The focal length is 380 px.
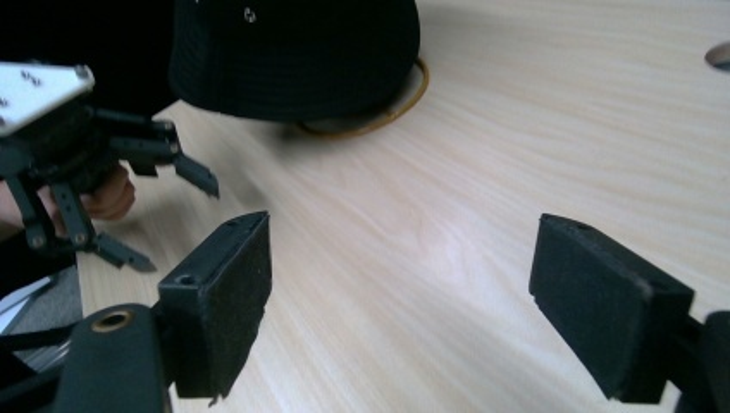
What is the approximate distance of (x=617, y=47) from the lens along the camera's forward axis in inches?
13.20

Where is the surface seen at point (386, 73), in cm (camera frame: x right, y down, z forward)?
(2.0, -12.0, 33.8)

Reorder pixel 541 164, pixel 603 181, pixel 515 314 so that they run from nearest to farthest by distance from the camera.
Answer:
pixel 515 314 → pixel 603 181 → pixel 541 164

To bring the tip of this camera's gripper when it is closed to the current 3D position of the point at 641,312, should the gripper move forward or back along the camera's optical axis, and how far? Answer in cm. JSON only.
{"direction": "back", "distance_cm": 4.8}

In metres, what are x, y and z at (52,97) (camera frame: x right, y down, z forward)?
(-0.197, -0.069, 0.235)

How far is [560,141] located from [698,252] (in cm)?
11.4

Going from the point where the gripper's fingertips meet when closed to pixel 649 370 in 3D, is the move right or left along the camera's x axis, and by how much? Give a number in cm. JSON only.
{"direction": "right", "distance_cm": 4.2}

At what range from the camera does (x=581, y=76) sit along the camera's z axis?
32.4 cm

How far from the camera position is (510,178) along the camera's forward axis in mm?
276

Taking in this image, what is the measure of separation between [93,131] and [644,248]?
1.239 ft

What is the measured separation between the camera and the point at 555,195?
254 millimetres

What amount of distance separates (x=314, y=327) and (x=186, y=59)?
0.245 metres

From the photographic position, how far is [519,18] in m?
0.420

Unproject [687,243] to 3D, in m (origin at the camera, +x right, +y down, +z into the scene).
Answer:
(0.180, 0.021, 0.207)

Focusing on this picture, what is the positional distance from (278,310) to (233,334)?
19.8 centimetres

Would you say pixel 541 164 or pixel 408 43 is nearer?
pixel 541 164

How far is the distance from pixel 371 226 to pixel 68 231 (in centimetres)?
21.6

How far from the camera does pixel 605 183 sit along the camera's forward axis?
0.248m

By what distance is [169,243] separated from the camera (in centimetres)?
35.3

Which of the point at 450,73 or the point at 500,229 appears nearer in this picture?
the point at 500,229

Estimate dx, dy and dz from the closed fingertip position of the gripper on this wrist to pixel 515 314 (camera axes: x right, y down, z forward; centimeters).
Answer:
(7.7, 5.5, 9.9)

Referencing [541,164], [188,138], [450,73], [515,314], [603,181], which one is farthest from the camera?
[188,138]

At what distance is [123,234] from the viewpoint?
15.22 inches

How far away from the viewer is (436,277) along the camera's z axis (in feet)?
0.792

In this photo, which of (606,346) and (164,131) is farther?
(164,131)

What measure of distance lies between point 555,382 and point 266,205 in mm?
260

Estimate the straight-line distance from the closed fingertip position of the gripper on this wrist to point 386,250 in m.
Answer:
0.158
